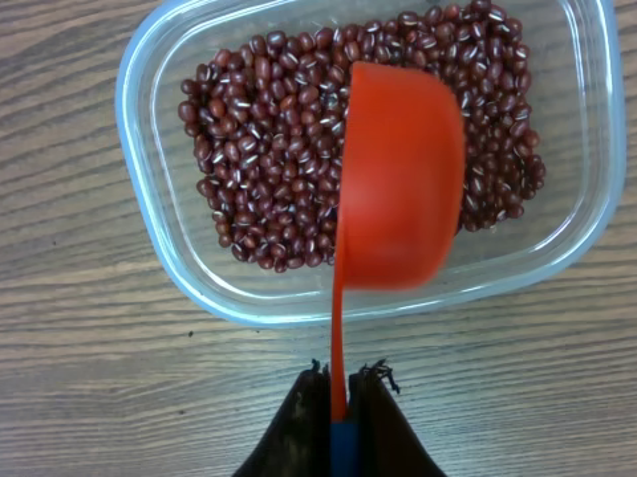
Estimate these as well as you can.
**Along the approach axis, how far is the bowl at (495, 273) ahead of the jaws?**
Close to 0.056 meters.

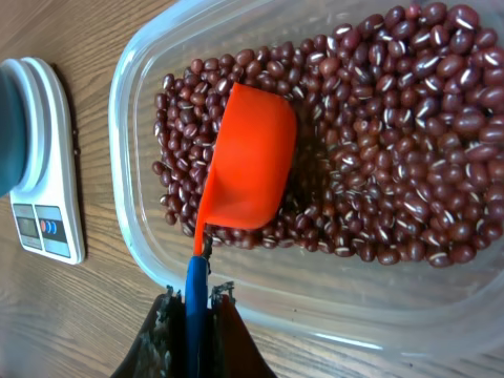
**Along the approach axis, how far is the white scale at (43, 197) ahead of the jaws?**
Close to 0.250 meters.

